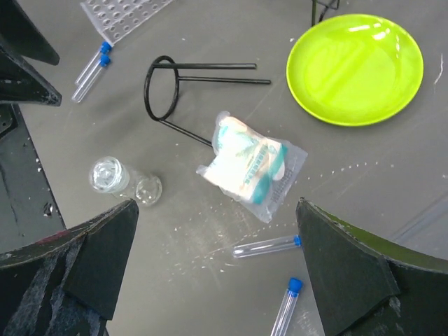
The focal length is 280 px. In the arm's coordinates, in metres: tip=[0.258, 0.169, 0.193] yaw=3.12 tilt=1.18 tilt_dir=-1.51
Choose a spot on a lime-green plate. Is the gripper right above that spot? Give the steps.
Lime-green plate: pixel (355, 66)
Spot straight below the gripper: (249, 233)
Gap right in the picture ~ 0.139 m
Gap up in the picture ~ 0.199 m
Picture right, in the arm's axes = (cos(yaw), sin(yaw)) = (cos(3.12), sin(3.12)) = (-1.000, 0.022)
Picture up, in the arm's axes = (-sin(yaw), cos(yaw)) = (-0.022, -1.000)
Move = gap right * picture right + gap up * picture up = 0.139 * (-1.000, 0.022) + 0.199 * (-0.022, -1.000) = (-0.143, -0.196) m
New position = tip + move = (0.258, 0.169) + (-0.143, -0.196) = (0.115, -0.027) m
Distance to move = sqrt((-0.143)**2 + (-0.196)**2) = 0.243 m
Lined up (within 0.02 m)? 0.243 >= 0.02, so no
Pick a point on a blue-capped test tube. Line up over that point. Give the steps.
Blue-capped test tube: pixel (99, 68)
Spot straight below the gripper: (249, 233)
Gap right in the picture ~ -0.232 m
Gap up in the picture ~ 0.260 m
Picture right, in the arm's axes = (cos(yaw), sin(yaw)) = (cos(3.12), sin(3.12)) = (-1.000, 0.022)
Picture up, in the arm's axes = (-sin(yaw), cos(yaw)) = (-0.022, -1.000)
Move = gap right * picture right + gap up * picture up = -0.232 * (-1.000, 0.022) + 0.260 * (-0.022, -1.000) = (0.226, -0.265) m
New position = tip + move = (0.258, 0.169) + (0.226, -0.265) = (0.484, -0.096) m
Distance to move = sqrt(0.226**2 + (-0.265)**2) = 0.348 m
Already lined up (within 0.02 m)? 0.348 >= 0.02, so no
